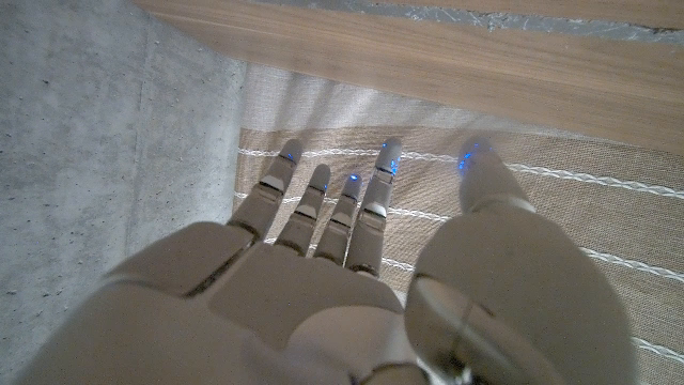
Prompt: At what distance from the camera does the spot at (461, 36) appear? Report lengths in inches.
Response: I'd say 8.7 in.

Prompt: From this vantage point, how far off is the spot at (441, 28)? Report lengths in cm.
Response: 21.7 cm or so.

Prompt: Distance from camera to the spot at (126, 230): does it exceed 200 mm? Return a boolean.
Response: true

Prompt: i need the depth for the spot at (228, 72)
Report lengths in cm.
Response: I'd say 57.0 cm.

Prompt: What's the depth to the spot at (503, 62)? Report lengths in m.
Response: Its depth is about 0.242 m.

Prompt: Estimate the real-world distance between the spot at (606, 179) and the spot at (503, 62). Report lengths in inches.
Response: ~11.8 in

